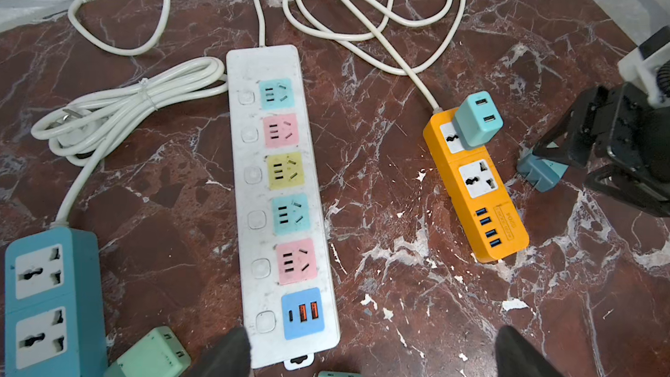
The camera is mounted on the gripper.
On the image's horizontal axis, does the teal plug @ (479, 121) fall left or right of the white power strip @ (288, 295)?
Options: right | left
Answer:
right
In the image, should the teal plug move up or down to reach the blue power strip @ (54, 320)?
Options: down | up
Answer:
down
Tell me: right or left, which direction moves the gripper away from the blue power strip @ (54, 320)?
Options: right | left
Answer:
right
To place the teal plug at the white power strip @ (288, 295), would a person move it down or up in the picture?
Options: down | up
Answer:
down
